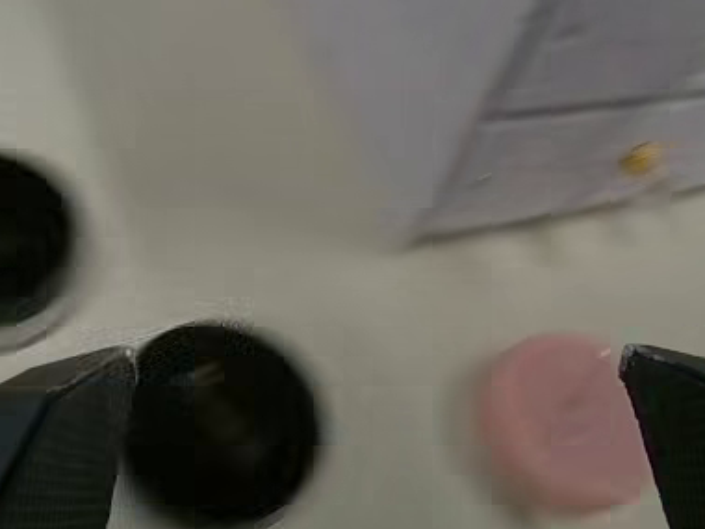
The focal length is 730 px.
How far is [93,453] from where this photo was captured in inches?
3.19

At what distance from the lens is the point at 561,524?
0.199 m

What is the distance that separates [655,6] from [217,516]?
160 millimetres

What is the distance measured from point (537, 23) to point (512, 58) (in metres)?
0.011

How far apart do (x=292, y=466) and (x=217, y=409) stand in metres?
0.022

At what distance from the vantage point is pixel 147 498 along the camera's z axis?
0.515 feet

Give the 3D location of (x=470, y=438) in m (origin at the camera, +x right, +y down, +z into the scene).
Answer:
(0.034, 0.051, 0.211)

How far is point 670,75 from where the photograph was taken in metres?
0.214

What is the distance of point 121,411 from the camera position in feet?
0.302

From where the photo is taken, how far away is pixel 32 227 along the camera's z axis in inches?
7.47

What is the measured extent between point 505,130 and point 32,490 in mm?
168

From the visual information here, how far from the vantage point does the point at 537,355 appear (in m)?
0.228

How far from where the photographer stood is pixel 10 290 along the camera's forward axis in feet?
0.591

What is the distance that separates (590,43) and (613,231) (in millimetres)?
109

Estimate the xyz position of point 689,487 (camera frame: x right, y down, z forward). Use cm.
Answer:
(3.9, 2.6, 8.5)

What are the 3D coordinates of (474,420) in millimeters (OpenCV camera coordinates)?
(36, 46, 215)

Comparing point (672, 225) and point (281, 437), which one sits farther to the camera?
point (672, 225)

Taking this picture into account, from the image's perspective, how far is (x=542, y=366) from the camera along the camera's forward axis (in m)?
0.228
